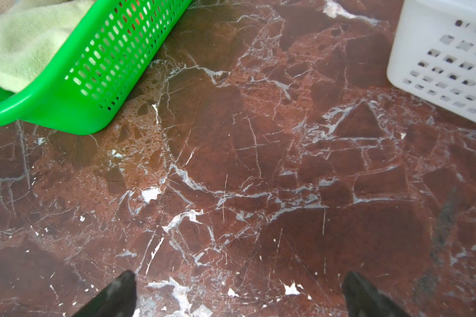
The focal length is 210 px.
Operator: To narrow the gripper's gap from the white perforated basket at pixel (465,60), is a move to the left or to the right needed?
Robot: right
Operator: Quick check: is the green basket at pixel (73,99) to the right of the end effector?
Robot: no
